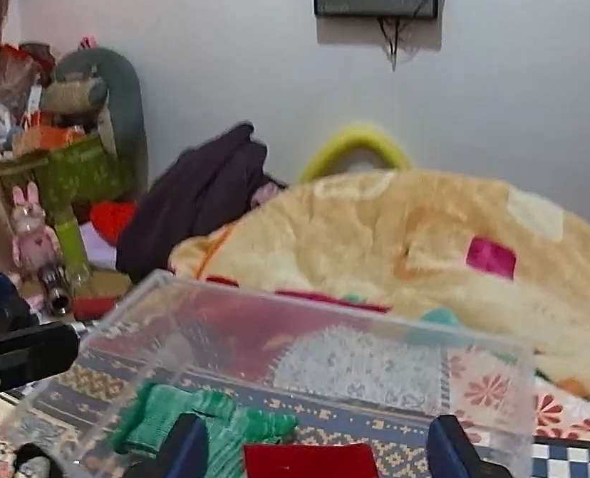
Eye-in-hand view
Does the photo show a bed? Return a boolean. true
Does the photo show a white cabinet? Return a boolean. false
Is the spot at (x=41, y=372) at less than 80 mm from the camera? Return a boolean. false
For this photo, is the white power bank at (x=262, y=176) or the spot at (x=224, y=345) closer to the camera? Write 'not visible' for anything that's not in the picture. not visible
